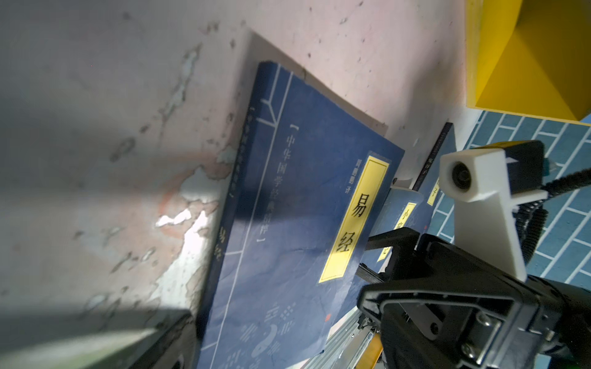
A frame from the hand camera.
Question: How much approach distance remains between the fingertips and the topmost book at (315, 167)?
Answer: Around 26 millimetres to go.

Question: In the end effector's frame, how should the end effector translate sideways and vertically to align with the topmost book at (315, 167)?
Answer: Shift 12 millimetres right and 57 millimetres up.

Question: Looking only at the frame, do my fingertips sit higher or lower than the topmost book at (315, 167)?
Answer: In the frame, the fingertips appear lower than the topmost book at (315, 167).

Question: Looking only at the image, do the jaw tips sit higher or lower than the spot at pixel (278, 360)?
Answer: In the image, the jaw tips appear higher than the spot at pixel (278, 360).

